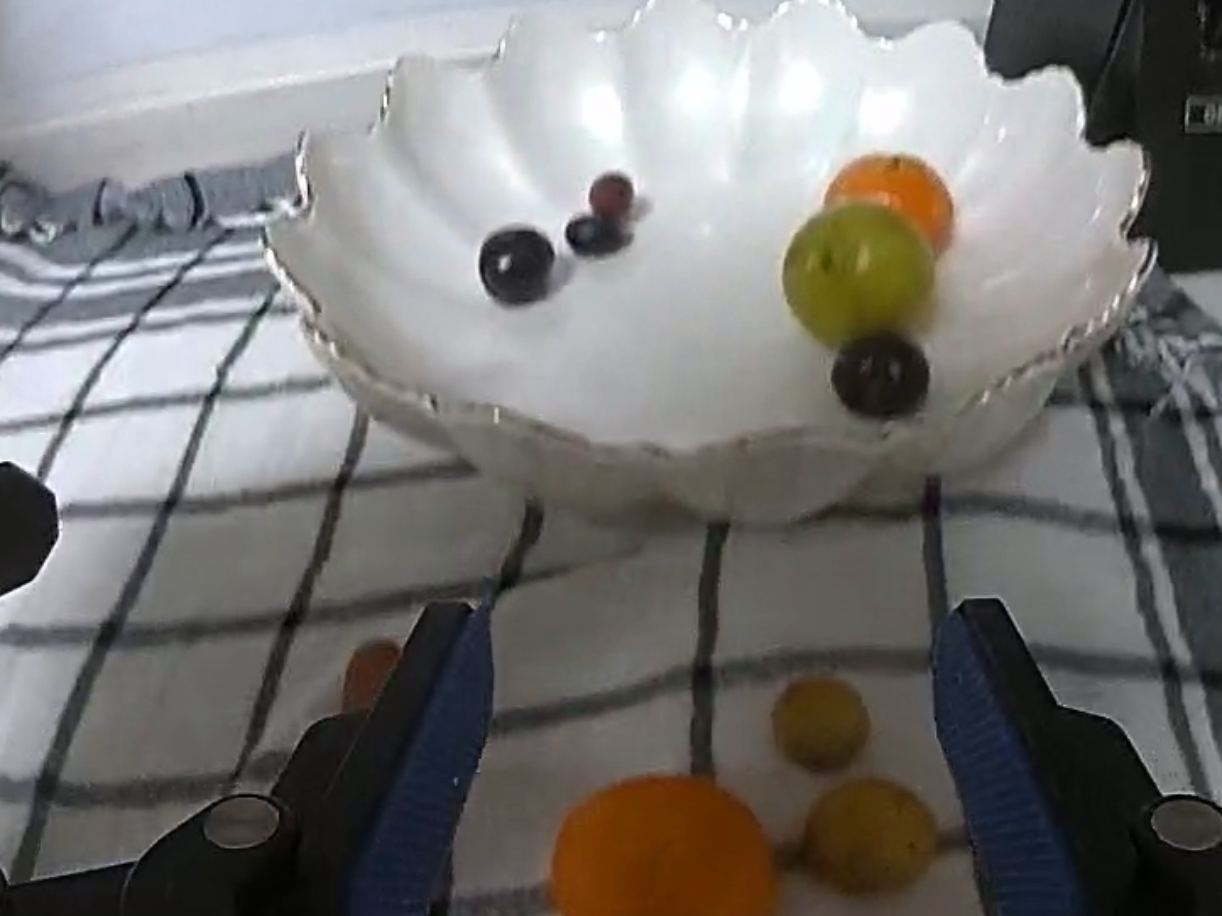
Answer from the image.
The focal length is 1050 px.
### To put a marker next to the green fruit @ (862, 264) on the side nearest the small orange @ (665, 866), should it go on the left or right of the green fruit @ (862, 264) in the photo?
left

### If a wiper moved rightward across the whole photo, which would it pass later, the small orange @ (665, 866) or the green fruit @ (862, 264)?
the green fruit

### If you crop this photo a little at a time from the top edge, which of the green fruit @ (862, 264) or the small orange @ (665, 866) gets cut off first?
the green fruit

